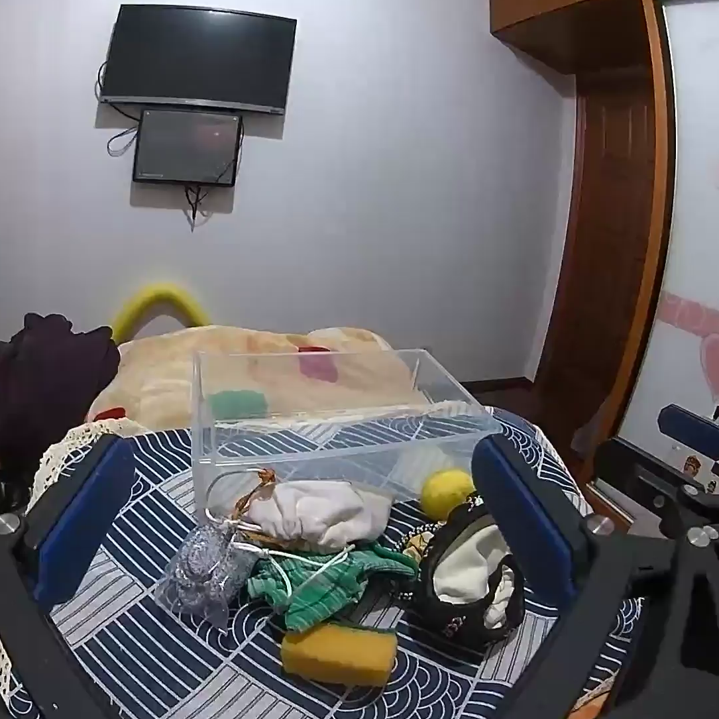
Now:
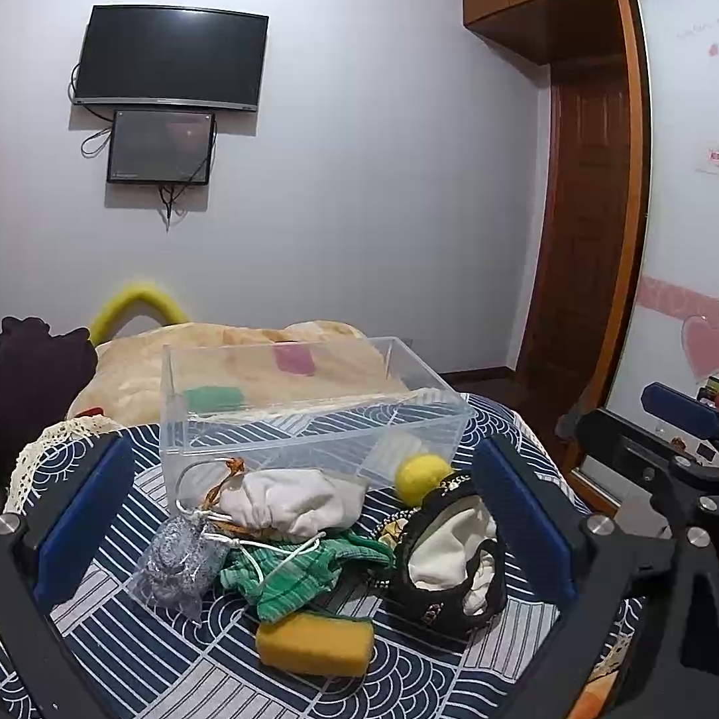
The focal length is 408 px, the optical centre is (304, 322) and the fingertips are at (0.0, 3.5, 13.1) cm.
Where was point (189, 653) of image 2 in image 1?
[212, 659]
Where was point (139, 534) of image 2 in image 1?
[166, 541]
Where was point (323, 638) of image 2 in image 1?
[347, 648]
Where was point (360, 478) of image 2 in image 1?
[387, 491]
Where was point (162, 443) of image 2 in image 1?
[194, 451]
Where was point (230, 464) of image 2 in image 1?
[262, 475]
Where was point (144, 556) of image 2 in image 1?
[171, 563]
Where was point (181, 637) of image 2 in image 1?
[204, 644]
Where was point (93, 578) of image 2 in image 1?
[117, 583]
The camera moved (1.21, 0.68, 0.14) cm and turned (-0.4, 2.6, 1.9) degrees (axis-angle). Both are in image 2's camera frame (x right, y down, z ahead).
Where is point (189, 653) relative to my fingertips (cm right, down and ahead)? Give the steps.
Match in image 1: (212, 659)
Lens distortion: too large to triangulate
Estimated depth ≈ 18.2 cm
Right of the camera ≈ -7.1 cm
Down from the camera ≈ 20.3 cm
Offset = (right, down, depth) − fingertips = (-7.1, 20.3, 18.2) − (0.0, 3.5, 13.1) = (-7.1, 16.8, 5.1) cm
Is that point where the fingertips would close? no
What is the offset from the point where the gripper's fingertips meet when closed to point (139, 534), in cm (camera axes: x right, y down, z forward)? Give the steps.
Match in image 1: (166, 541)
Lens distortion: too large to triangulate
Estimated depth ≈ 26.0 cm
Right of the camera ≈ -12.5 cm
Down from the camera ≈ 16.0 cm
Offset = (right, down, depth) − fingertips = (-12.5, 16.0, 26.0) − (0.0, 3.5, 13.1) = (-12.5, 12.5, 12.9) cm
Is that point where the fingertips would close? no
